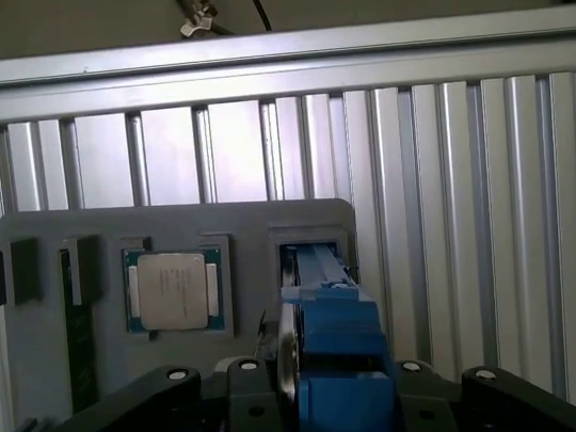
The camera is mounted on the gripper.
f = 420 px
true distance point x=85, y=425 to point x=433, y=386: 8 cm
distance from camera to point x=563, y=179: 25 cm
camera-to-point x=440, y=120 distance: 25 cm
point x=41, y=212 vs point x=85, y=425 depth delta: 15 cm
